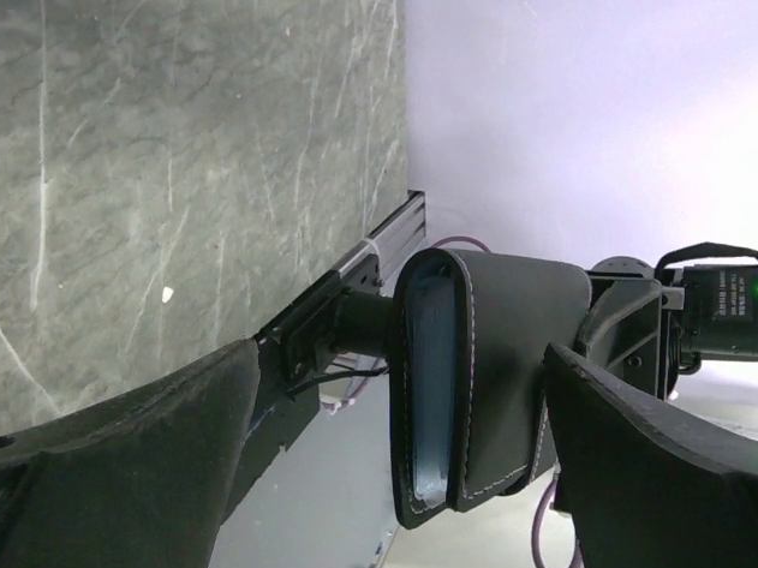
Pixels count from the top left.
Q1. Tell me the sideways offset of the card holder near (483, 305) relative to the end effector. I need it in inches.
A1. right by 0.9

